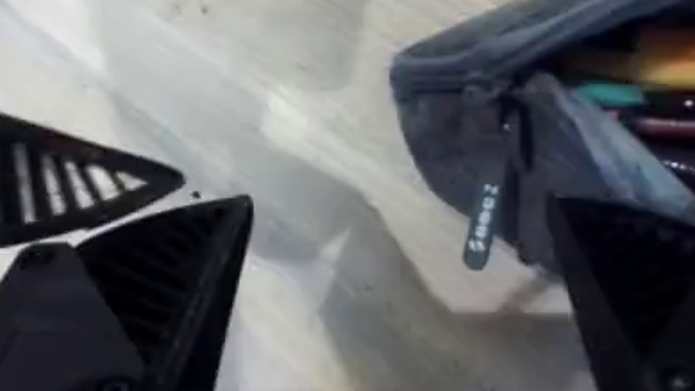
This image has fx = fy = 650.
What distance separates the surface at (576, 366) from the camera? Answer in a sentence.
I'd say 232 mm.
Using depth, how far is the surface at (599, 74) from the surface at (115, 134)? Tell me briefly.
Around 263 mm.
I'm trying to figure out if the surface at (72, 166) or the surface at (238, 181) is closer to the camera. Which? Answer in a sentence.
That would be the surface at (72, 166).
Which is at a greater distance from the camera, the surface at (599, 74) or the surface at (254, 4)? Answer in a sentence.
The surface at (254, 4) is the more distant one.
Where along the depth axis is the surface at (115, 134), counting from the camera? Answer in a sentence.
It's about 362 mm away.
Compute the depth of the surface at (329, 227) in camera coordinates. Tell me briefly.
Approximately 289 mm.
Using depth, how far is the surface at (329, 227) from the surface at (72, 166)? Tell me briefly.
About 129 mm, straight-line.
